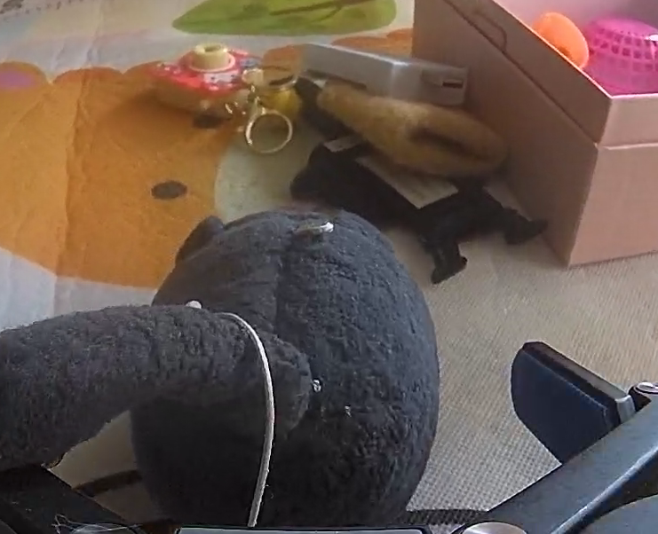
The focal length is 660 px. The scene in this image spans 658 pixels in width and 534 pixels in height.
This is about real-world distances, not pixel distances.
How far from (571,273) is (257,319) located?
0.518ft

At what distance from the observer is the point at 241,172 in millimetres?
285

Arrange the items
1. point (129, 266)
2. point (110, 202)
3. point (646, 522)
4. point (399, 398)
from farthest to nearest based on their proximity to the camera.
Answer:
point (110, 202) > point (129, 266) > point (399, 398) > point (646, 522)

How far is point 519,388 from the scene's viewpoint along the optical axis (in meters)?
0.138

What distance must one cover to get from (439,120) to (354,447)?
0.558 ft

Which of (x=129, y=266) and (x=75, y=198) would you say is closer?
(x=129, y=266)

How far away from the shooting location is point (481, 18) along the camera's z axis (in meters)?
0.278

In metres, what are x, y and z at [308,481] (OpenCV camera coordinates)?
(-0.003, 0.036, 0.109)

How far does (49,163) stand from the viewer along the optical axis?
28.5 cm

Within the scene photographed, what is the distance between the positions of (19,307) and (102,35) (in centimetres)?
29.0

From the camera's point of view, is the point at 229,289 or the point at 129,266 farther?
the point at 129,266

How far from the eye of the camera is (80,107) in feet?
1.085

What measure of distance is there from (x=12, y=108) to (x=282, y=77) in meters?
0.145

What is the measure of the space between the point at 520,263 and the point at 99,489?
16.2 centimetres

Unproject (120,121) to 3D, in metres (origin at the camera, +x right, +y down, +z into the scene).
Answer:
(-0.105, -0.072, 0.318)

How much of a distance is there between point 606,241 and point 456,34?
0.445 ft

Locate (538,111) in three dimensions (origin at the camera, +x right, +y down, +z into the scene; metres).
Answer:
(0.080, -0.057, 0.239)

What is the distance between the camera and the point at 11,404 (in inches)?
2.74

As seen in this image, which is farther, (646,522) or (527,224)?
(527,224)

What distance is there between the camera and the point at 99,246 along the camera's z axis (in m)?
0.243

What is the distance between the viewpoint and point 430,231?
24.8cm

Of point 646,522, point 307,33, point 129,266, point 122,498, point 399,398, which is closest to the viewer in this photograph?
point 646,522

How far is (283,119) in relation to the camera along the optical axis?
30.3 cm
